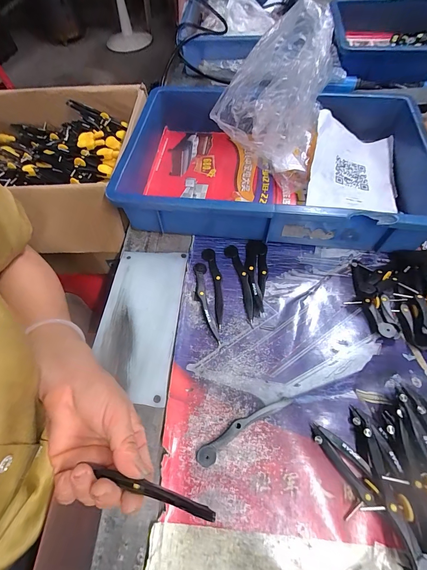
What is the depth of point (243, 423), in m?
0.287
